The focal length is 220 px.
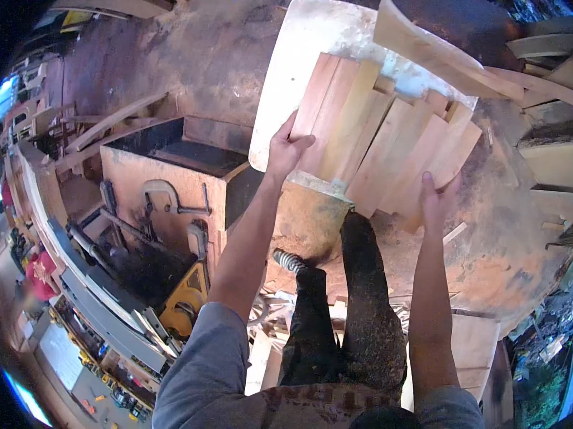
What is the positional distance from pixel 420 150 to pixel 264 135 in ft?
1.259

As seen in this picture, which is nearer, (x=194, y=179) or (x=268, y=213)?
(x=268, y=213)

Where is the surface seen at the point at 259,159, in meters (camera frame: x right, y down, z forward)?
(-0.074, -0.152, 0.588)

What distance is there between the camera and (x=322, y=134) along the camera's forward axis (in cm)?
43.8

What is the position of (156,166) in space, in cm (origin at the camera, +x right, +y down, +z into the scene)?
(-38.1, -14.2, 55.1)

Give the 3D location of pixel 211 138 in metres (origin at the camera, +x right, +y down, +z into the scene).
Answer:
(-0.413, -0.411, 1.097)

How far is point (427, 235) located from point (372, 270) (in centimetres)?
29.6

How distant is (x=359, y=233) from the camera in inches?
30.08

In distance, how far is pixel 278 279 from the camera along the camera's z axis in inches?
58.99

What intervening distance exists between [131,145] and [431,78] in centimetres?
112.2

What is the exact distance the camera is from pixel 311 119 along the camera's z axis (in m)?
0.427

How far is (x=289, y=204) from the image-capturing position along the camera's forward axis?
1.166m

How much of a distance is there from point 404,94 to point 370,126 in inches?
4.97

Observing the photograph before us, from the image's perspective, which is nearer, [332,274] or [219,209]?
[219,209]

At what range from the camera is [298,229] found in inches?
48.49

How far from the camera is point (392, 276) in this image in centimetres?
118.5

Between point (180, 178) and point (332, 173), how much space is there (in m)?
0.392

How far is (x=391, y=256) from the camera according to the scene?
1.137 metres

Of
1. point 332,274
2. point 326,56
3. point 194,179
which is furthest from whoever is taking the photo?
point 332,274

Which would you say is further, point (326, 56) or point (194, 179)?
point (194, 179)

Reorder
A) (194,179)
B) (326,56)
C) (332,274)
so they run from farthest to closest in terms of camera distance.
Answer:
(332,274), (194,179), (326,56)

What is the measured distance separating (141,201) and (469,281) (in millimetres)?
1856

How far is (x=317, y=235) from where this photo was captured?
120.6 cm
